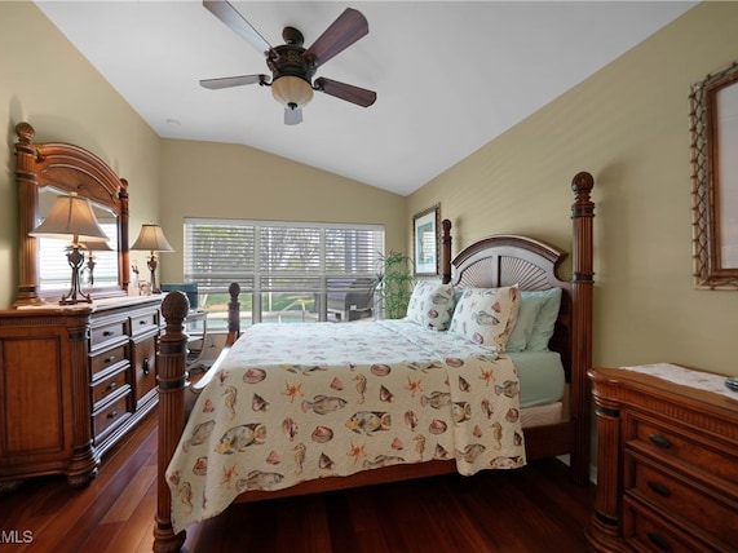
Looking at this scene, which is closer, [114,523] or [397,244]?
[114,523]

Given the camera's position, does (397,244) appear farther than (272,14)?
Yes

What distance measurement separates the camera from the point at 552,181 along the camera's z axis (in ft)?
7.39

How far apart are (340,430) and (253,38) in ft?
6.88

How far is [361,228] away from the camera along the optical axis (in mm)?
4678

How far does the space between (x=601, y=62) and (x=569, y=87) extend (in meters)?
0.23

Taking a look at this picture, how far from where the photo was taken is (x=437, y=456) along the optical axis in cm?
155

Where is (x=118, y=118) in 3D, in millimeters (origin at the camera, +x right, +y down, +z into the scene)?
(-2417, -1521, 2915)

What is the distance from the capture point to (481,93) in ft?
7.60

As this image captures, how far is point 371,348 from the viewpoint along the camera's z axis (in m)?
1.92

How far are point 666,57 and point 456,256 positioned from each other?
194 cm

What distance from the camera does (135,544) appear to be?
137 cm

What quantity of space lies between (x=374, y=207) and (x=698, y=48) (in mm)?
3485

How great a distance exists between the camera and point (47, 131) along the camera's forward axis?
205 centimetres

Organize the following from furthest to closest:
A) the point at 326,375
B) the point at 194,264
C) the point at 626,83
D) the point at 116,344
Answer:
the point at 194,264, the point at 116,344, the point at 626,83, the point at 326,375

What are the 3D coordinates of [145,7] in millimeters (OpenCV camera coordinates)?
(-1454, -1746, 1973)

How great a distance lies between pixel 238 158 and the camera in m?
4.14

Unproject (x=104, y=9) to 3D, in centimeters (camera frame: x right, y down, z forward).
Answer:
(-176, -177, 200)

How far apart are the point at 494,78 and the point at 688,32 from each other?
920mm

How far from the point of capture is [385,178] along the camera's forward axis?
429cm

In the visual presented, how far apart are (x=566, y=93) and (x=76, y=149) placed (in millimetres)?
3436

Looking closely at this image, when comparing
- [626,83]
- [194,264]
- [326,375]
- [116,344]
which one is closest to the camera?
[326,375]

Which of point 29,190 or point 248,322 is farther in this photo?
point 248,322
